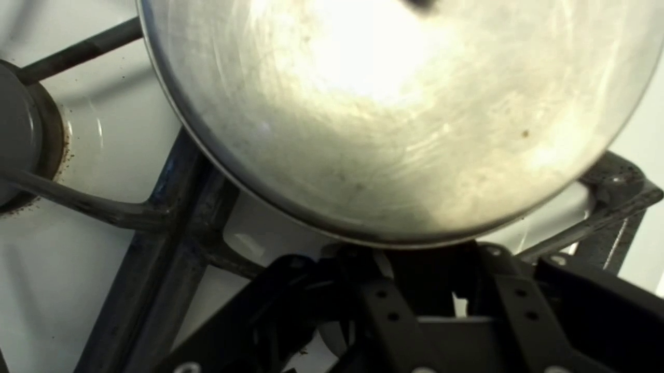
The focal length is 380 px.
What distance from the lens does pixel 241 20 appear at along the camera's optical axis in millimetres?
94

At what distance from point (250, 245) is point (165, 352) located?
68mm

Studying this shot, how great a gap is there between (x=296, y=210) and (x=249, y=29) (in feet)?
0.157

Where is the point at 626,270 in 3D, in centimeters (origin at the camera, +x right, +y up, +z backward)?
(17.7, -5.0, -23.1)

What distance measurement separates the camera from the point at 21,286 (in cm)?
21.1

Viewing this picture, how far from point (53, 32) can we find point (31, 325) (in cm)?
16.3

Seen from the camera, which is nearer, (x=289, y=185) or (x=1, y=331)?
(x=289, y=185)

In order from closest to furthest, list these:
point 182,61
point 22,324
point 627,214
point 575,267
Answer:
point 182,61, point 575,267, point 627,214, point 22,324

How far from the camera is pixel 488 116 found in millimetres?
106

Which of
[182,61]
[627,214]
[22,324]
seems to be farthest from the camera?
[22,324]

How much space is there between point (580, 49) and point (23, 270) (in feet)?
0.904

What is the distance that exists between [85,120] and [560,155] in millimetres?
228

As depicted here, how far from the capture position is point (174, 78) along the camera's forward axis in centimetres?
9.5

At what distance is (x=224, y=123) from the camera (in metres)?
0.098

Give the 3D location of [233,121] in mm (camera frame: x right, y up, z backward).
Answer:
(-26, 17, -98)

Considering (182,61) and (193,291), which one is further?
(193,291)

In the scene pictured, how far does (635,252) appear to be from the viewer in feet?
0.756

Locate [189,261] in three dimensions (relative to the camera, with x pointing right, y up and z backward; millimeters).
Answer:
(-71, -36, -187)

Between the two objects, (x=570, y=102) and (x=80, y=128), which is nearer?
(x=570, y=102)

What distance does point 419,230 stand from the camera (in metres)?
0.109

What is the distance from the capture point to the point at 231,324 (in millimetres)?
92

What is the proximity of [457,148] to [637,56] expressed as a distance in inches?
2.37

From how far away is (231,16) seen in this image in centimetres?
9.4
